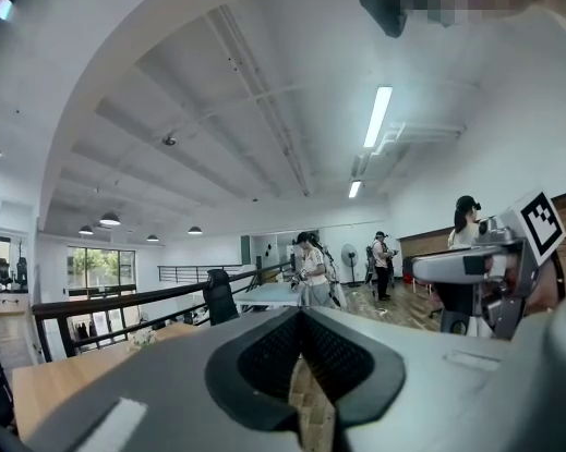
Distance from the spot at pixel (178, 173) to the spot at pixel (423, 172)? [m] Leave out the unit.
=> 6.55
Estimate the camera's range to the spot at pixel (423, 172). [m] Leave out the unit.
=> 3.14
Of the spot at pixel (239, 261) and the spot at pixel (183, 197), which is a longer way from the camera?
=> spot at pixel (239, 261)
How far is the spot at pixel (338, 93) from me, looking through this camera? [m] Leave out the unit.
=> 2.01
Tell me the distance between the camera and the spot at pixel (178, 173). [m] Leave out the unit.
=> 4.26
Estimate the camera's range to the spot at pixel (263, 188). [m] Leave out the unit.
=> 5.88
